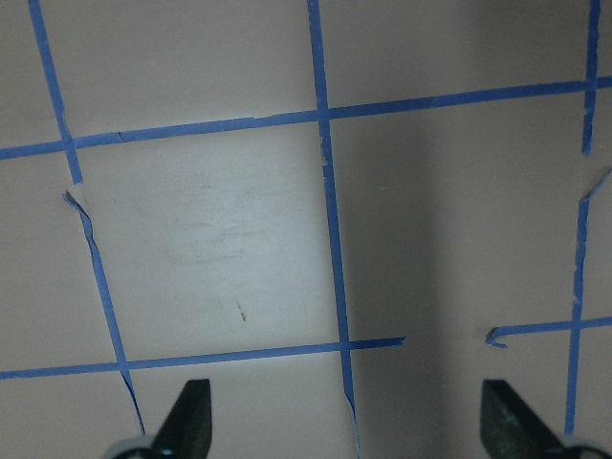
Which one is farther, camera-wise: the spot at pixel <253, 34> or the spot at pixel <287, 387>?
Of the spot at pixel <253, 34> and the spot at pixel <287, 387>, the camera is farther from the spot at pixel <287, 387>.
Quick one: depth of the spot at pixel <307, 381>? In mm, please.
The image puts the spot at pixel <307, 381> at a depth of 489 mm.
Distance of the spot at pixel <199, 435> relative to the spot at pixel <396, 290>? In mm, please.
Taking depth into account, the spot at pixel <396, 290> and the spot at pixel <199, 435> are 349 mm apart.
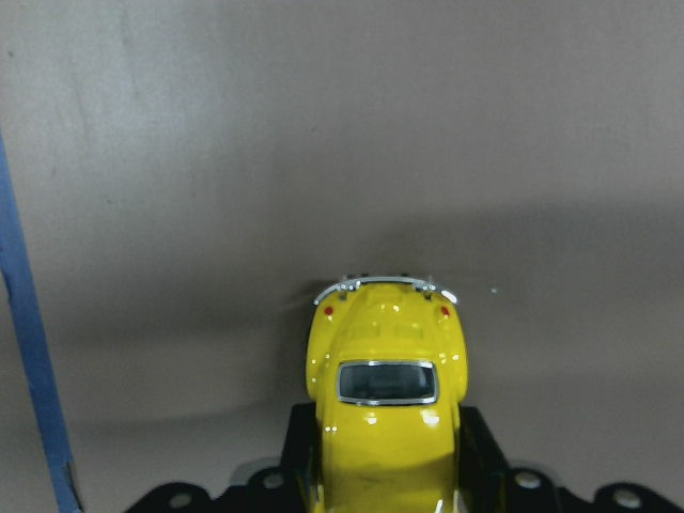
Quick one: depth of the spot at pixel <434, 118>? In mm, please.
The image puts the spot at pixel <434, 118> at a depth of 145 mm.
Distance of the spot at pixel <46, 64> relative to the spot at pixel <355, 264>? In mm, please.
Taking depth into account, the spot at pixel <355, 264> and the spot at pixel <46, 64> are 113 mm apart.
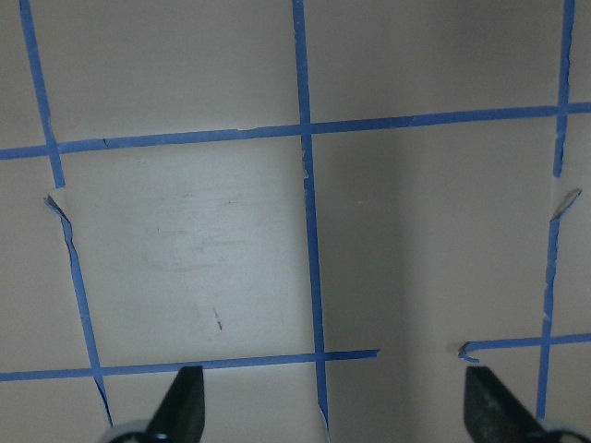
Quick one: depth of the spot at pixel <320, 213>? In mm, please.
The image puts the spot at pixel <320, 213> at a depth of 426 mm.
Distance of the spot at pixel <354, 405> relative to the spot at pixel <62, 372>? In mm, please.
Taking depth into account, the spot at pixel <62, 372> and the spot at pixel <354, 405> are 324 mm apart.
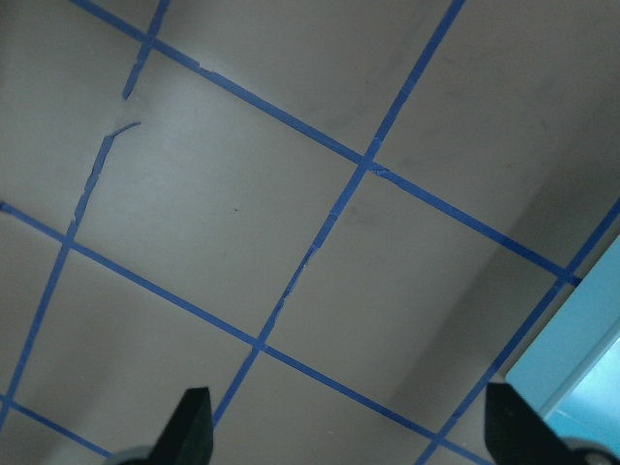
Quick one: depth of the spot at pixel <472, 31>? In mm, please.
The image puts the spot at pixel <472, 31> at a depth of 414 mm.
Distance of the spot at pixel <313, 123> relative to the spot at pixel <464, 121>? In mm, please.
Taking depth into account, the spot at pixel <464, 121> and the spot at pixel <313, 123> are 148 mm apart.
